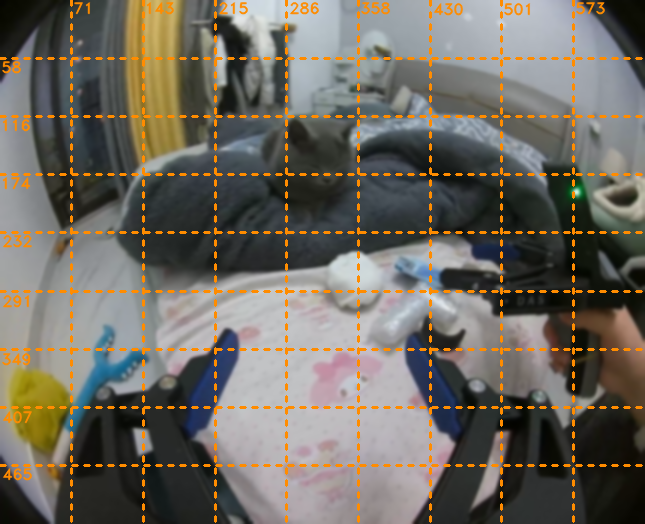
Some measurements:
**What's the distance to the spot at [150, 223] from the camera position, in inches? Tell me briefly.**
Looks like 9.2 inches.

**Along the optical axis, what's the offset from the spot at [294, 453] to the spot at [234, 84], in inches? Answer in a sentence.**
The spot at [234, 84] is farther by 46.3 inches.

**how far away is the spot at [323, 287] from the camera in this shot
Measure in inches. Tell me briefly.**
Roughly 12.0 inches from the viewpoint.

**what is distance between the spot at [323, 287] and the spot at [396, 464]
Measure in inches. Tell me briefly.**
Estimated: 8.5 inches.

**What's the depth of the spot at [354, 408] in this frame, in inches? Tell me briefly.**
Depth: 7.2 inches.

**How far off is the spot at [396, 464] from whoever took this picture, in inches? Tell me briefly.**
Roughly 5.7 inches from the viewpoint.

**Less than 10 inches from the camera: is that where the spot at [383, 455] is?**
yes

